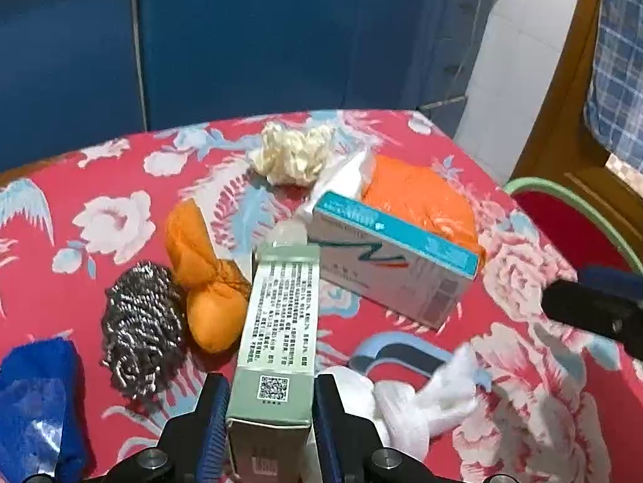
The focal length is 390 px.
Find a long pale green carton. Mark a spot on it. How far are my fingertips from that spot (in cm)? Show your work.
Where the fingertips would meet: at (273, 386), depth ≈ 13.1 cm
Long pale green carton: at (269, 408), depth ≈ 11.0 cm
Ahead = object depth − fingertip depth = 11.0 − 13.1 = -2.1 cm
Right of the fingertips ≈ -0.1 cm
Down from the fingertips ≈ 0.2 cm
Distance = √(ahead² + right² + down²) = √((-2.1)² + (-0.1)² + 0.2²) = 2.1 cm
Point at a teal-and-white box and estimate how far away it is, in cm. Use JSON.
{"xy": [384, 259], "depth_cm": 19.2}
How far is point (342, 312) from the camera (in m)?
0.21
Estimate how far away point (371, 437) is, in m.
0.09
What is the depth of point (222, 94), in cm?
59.1
